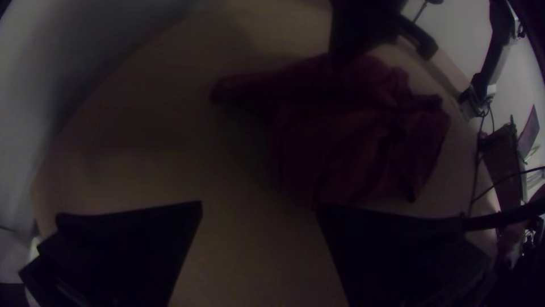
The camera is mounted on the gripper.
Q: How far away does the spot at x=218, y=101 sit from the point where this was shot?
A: Approximately 0.27 m
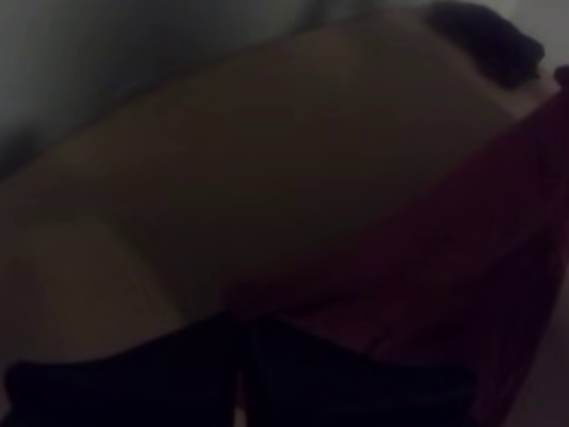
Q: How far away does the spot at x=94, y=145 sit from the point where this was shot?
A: Approximately 0.37 m
